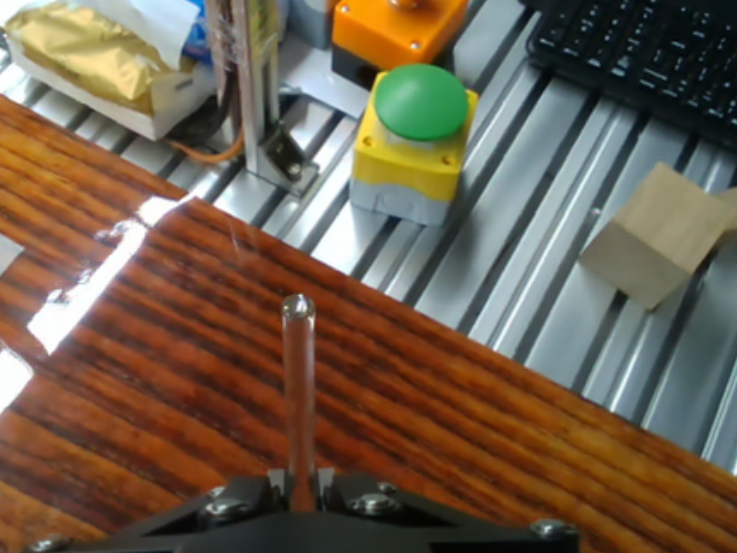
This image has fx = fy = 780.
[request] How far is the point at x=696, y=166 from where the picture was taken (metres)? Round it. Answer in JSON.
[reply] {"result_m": 0.60}
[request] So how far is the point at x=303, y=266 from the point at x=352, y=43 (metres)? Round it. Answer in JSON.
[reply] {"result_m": 0.17}
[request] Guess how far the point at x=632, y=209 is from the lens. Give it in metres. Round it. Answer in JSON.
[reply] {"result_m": 0.51}
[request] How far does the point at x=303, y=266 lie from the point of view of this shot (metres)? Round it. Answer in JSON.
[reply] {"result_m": 0.53}
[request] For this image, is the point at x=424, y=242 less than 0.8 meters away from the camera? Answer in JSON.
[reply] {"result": true}
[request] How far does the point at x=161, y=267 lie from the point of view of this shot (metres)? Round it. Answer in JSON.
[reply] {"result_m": 0.52}
